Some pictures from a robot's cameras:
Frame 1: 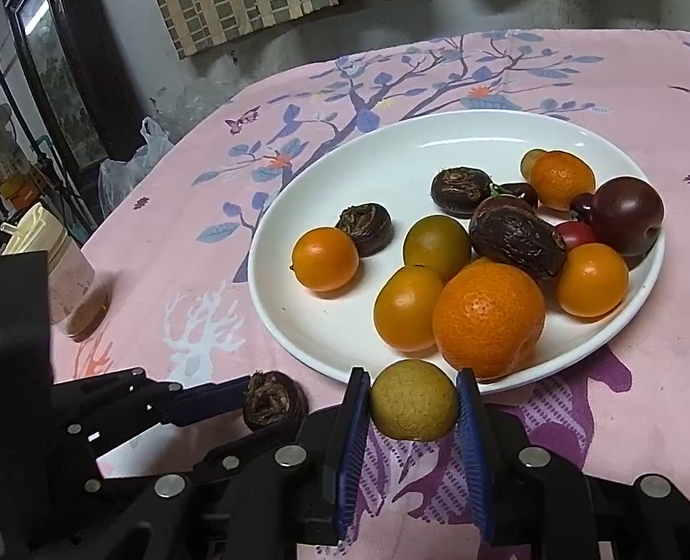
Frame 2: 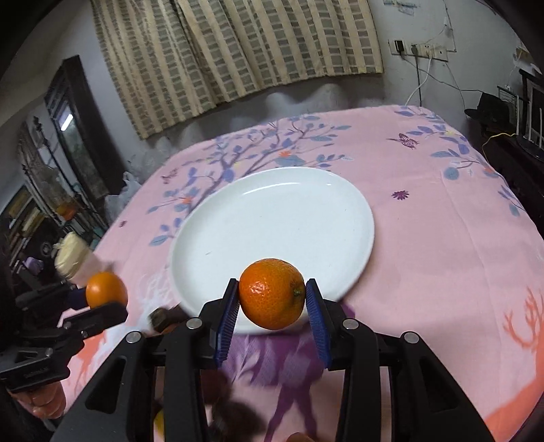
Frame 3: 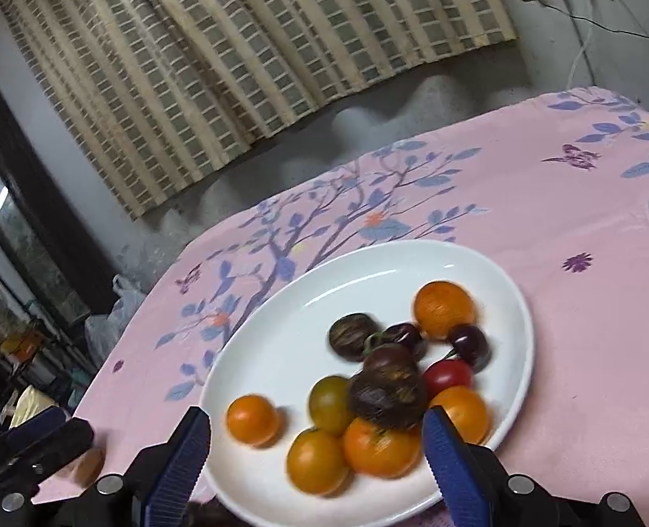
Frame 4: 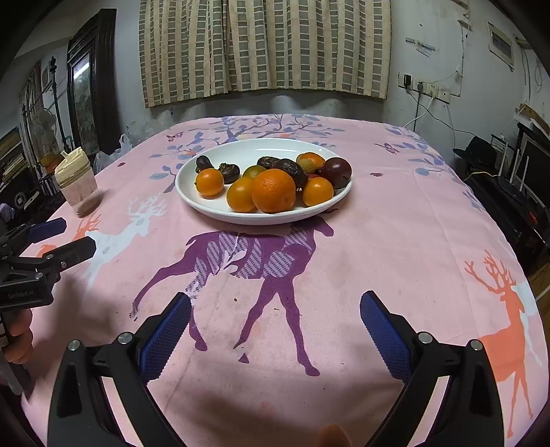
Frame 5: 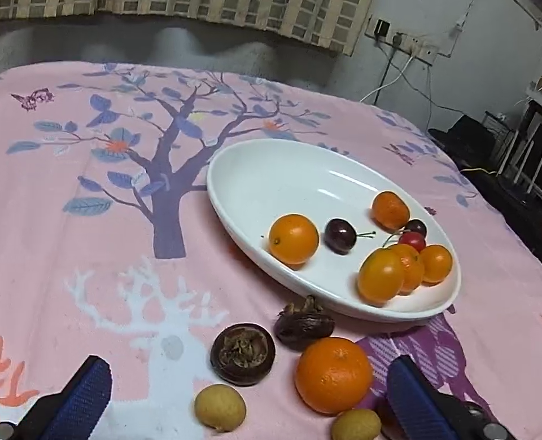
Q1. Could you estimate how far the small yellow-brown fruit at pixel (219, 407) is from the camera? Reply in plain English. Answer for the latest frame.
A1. That's 15.2cm.

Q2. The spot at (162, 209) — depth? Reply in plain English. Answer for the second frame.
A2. The camera is 43.0cm from the spot at (162, 209).

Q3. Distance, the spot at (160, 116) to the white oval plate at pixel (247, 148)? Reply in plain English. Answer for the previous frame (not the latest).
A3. Looks like 123.4cm.

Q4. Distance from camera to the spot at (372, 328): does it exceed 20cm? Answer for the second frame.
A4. no

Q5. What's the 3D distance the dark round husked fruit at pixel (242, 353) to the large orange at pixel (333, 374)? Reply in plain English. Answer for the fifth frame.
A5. Just about 5.2cm.

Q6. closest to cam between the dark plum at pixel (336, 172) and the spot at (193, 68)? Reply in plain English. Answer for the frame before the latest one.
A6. Closer: the dark plum at pixel (336, 172)

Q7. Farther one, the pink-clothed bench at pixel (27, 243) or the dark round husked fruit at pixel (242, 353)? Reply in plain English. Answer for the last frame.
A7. The pink-clothed bench is deeper.

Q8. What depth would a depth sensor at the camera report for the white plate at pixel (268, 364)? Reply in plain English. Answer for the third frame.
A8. I'd say 31.9cm.

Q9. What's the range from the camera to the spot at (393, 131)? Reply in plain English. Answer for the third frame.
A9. About 102.0cm from the camera.

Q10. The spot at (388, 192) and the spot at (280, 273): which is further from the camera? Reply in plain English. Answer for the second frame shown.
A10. It's the spot at (388, 192).

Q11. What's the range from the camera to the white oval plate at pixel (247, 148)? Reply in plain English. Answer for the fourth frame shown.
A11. Roughly 38.2cm from the viewpoint.

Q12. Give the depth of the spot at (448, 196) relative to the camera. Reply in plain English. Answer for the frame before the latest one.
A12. I'd estimate 27.1cm.

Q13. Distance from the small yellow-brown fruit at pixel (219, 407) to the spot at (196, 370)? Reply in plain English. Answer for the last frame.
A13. Best guess: 3.6cm.

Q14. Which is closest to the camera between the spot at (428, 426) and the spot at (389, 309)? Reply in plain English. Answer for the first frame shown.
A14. The spot at (428, 426) is closest.

